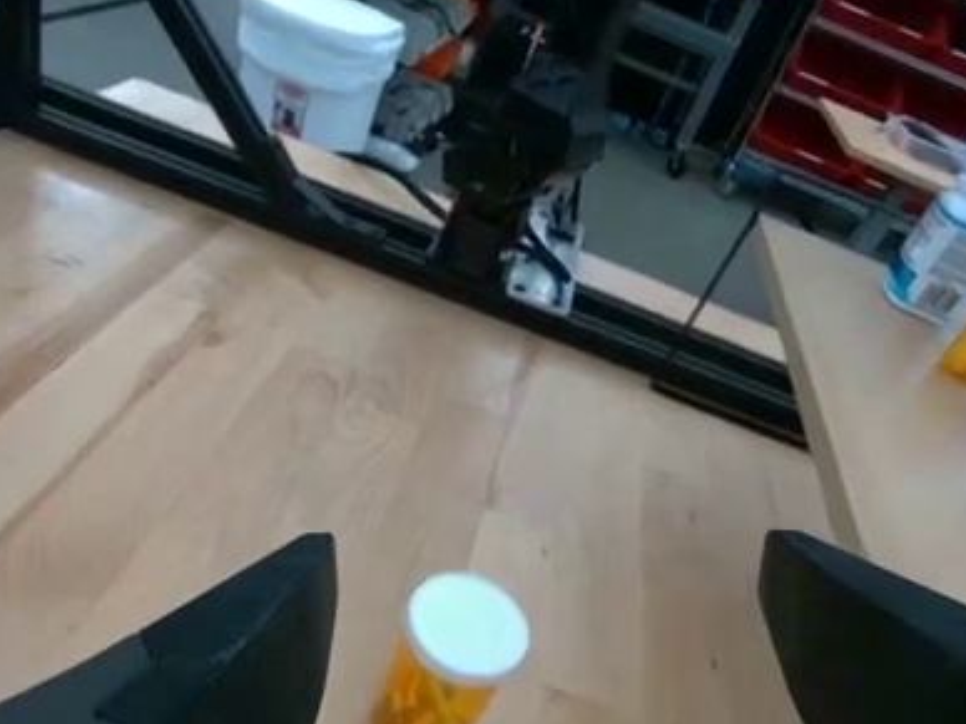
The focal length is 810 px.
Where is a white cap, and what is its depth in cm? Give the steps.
Pixel: (469, 633)
Endpoints: (421, 584), (511, 673)
Size in pixels = sqrt((511 - 421)**2 + (673 - 584)**2) = 127 px
Actual size ~ 4.5 cm
Distance = focal length * actual size / size in pixels = 810 * 4.5 / 127 = 28.7 cm
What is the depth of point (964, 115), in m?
3.616
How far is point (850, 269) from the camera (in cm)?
48.1
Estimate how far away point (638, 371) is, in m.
0.608
